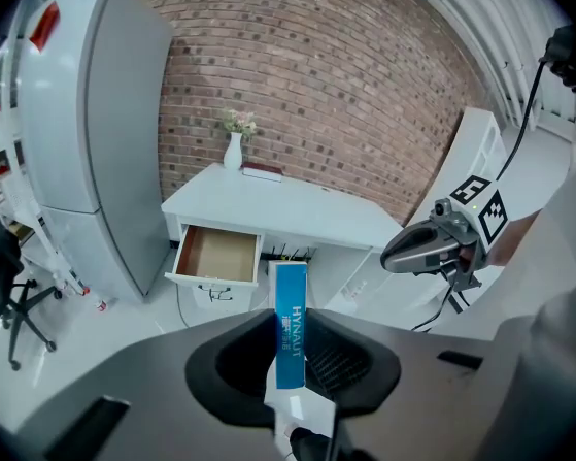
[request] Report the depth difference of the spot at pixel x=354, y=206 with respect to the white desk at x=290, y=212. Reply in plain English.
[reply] From the camera, the spot at pixel x=354, y=206 is more distant than the white desk at x=290, y=212 by 13.8 inches.
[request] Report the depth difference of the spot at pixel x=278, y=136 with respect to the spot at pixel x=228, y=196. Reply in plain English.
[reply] From the camera, the spot at pixel x=278, y=136 is more distant than the spot at pixel x=228, y=196 by 11.9 inches.
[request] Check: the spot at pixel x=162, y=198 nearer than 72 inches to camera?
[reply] Yes.
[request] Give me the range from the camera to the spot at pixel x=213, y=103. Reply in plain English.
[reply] The camera is separated from the spot at pixel x=213, y=103 by 29.1 inches.
